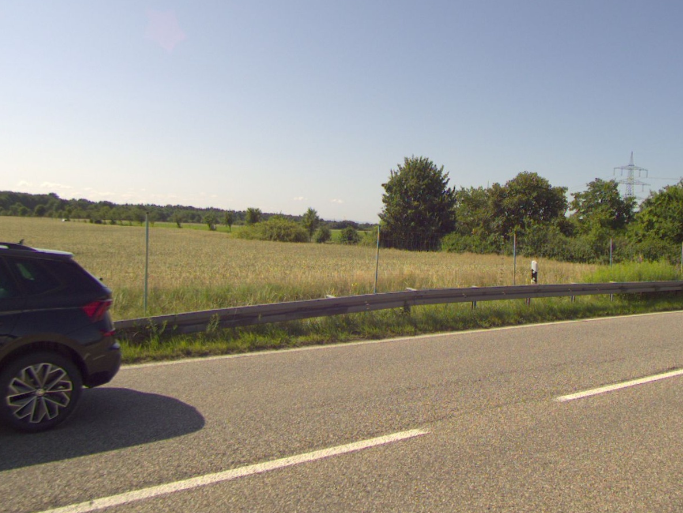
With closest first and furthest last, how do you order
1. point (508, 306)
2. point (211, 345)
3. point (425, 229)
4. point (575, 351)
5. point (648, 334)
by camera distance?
point (211, 345) → point (575, 351) → point (648, 334) → point (508, 306) → point (425, 229)

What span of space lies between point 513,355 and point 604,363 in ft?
4.11

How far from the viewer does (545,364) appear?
786cm

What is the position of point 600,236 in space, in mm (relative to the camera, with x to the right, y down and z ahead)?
(20377, -1480, 44269)

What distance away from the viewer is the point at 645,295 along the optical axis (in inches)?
658

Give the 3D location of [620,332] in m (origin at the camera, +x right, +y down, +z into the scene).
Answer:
(5.37, 1.39, 10.81)

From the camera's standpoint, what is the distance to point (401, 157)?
60.2 meters

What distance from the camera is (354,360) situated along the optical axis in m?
7.78

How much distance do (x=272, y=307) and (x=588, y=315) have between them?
8.09 metres

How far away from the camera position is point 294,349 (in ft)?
28.6

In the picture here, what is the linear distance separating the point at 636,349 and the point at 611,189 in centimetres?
5659

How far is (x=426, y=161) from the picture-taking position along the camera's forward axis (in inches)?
2347

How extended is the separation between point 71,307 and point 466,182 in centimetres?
6990

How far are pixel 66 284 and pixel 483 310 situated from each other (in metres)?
8.60

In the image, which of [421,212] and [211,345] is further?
[421,212]

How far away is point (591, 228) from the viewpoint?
43642mm

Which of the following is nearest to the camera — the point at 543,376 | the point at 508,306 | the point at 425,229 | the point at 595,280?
the point at 543,376

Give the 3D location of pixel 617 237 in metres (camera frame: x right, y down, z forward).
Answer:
(21.40, -1.44, 43.60)

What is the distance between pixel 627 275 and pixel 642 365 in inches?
402

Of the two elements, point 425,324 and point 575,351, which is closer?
point 575,351

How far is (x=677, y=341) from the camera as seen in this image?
32.4 feet

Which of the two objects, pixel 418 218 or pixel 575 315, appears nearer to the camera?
pixel 575 315

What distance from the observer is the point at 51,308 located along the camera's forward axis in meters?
5.30
